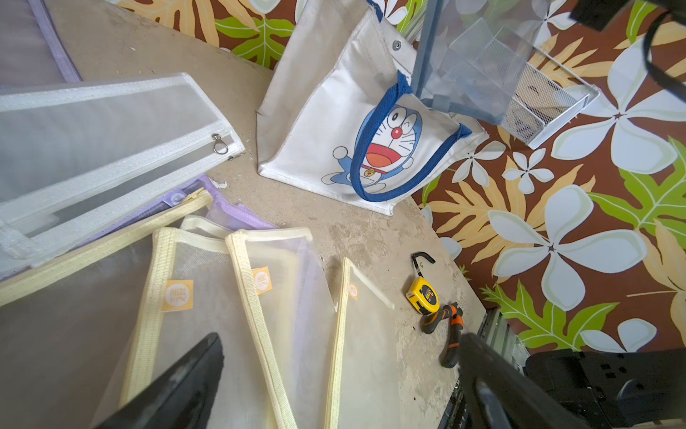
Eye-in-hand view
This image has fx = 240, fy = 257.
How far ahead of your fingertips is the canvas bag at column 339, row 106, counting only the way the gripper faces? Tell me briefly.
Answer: About 27.2 cm along the axis.
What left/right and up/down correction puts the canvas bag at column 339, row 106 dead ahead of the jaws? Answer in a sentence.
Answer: It needs 0.2 cm left and 6.2 cm up.
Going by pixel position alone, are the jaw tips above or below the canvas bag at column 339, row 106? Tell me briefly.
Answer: The jaw tips appear below the canvas bag at column 339, row 106 in the photo.
